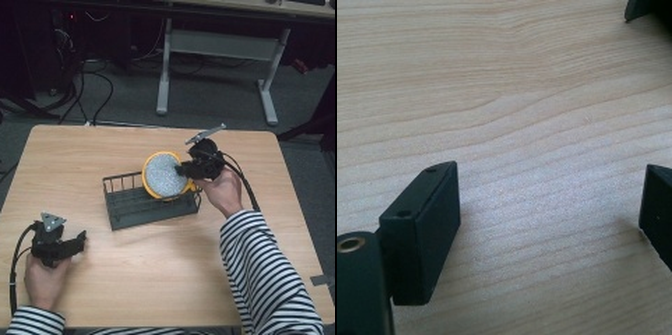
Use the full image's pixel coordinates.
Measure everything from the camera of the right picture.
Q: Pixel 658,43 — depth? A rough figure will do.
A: About 0.15 meters.
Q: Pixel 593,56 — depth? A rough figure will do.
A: About 0.15 meters.
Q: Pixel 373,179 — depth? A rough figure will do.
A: About 0.12 meters.
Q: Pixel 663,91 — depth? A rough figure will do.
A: About 0.14 meters.
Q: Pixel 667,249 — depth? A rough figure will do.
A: About 0.08 meters.
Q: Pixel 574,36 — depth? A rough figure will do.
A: About 0.16 meters.
